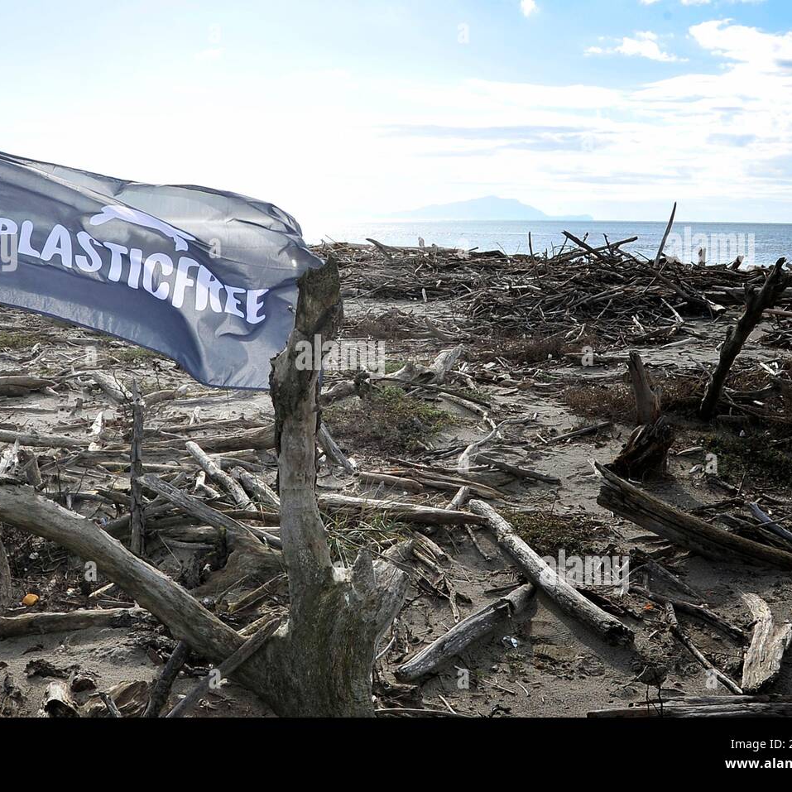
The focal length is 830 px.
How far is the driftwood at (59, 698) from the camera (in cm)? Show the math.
Opposite edges: (42, 709), (78, 709)
Actual size: about 18.0 cm
Size in pixels = 78 - 42 = 36 px
Distance from the camera = focal length * actual size / size in pixels = 830 * 18.0 / 36 = 415.0 cm
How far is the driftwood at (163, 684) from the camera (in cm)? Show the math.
Opposite edges: (183, 642), (147, 717)
Actual size: about 42.4 cm
Size in pixels = sqrt((183 - 147)^2 + (717 - 642)^2) = 83 px
Distance from the camera = focal length * actual size / size in pixels = 830 * 42.4 / 83 = 424.0 cm
